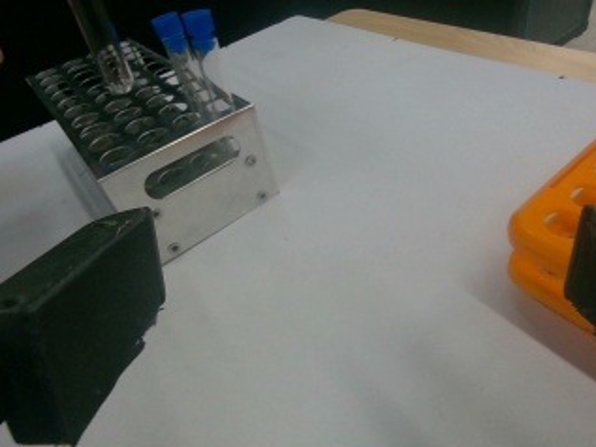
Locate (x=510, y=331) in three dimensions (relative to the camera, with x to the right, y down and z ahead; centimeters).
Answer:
(10.3, 5.3, 19.0)

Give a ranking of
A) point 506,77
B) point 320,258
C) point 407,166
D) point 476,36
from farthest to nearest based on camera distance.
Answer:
point 476,36 > point 506,77 > point 407,166 > point 320,258

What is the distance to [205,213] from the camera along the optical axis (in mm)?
279

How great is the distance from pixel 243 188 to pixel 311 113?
0.448 feet

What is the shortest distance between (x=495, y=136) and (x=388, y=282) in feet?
0.531

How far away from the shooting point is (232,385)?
205 millimetres

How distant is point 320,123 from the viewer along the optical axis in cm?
36.9

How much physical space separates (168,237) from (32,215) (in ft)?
0.527

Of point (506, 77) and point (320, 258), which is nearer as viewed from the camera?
point (320, 258)

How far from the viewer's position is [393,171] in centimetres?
29.8

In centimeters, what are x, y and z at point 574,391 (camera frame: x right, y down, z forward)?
(11.8, 7.2, 16.4)

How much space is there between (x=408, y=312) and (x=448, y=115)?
0.200 meters

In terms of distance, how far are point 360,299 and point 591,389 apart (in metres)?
0.113

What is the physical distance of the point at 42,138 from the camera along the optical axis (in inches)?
18.21

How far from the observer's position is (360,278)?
235 mm

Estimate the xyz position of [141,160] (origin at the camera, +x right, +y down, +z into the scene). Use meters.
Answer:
(-0.087, -0.036, 0.239)

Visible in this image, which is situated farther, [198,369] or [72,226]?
[72,226]

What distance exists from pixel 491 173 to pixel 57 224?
0.333m

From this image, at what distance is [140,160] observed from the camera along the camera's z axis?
0.238m

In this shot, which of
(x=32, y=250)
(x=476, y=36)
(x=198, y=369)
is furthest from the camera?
(x=476, y=36)

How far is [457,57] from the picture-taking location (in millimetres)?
409

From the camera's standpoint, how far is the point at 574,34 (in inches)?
65.78

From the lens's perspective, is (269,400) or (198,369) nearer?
(269,400)
